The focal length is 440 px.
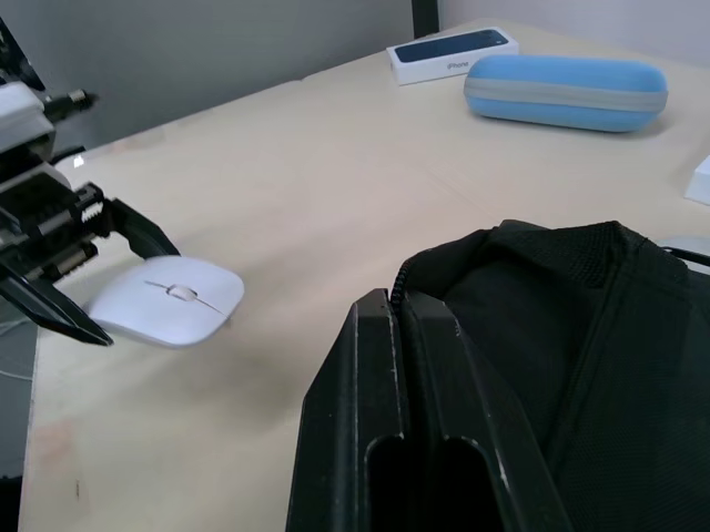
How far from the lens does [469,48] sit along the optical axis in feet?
1.975

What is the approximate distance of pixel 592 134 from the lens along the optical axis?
436 mm

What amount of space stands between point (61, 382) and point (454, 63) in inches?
22.74

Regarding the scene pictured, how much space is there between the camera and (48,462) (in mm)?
248

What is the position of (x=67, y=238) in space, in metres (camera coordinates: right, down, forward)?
(-0.169, -0.014, 0.252)

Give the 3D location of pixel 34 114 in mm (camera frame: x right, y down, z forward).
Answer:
(-159, -73, 212)

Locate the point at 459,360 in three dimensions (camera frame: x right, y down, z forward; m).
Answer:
(0.016, 0.015, 0.067)

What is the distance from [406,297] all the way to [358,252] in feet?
0.862

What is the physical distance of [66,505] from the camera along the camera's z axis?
22.9 cm

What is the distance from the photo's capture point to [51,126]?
8.79 inches

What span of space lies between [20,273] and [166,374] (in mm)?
99

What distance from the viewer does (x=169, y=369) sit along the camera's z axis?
0.906 ft

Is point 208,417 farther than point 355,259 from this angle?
No

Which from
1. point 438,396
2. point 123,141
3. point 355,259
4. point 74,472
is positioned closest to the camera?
point 438,396

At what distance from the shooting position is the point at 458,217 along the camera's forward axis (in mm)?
367

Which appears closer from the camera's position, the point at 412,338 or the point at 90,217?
the point at 412,338

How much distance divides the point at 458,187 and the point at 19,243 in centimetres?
32.6

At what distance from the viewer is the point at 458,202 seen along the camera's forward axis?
38.3 centimetres

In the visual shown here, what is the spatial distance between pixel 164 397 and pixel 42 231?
117 millimetres

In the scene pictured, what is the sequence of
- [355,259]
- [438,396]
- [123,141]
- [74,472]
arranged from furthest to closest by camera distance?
[123,141], [355,259], [74,472], [438,396]

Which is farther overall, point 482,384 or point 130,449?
point 130,449

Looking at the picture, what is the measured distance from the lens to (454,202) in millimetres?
384
